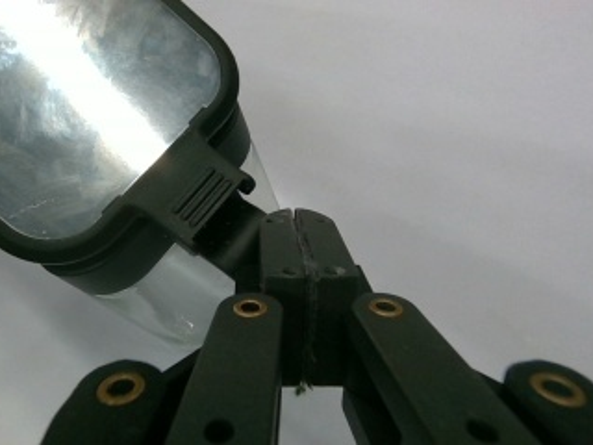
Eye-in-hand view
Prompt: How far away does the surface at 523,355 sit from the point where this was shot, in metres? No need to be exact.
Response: 0.15 m

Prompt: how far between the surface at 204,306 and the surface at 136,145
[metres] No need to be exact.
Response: 0.09 m

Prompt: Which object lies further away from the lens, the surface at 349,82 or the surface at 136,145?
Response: the surface at 349,82

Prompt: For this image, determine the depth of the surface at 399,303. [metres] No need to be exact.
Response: 0.08 m

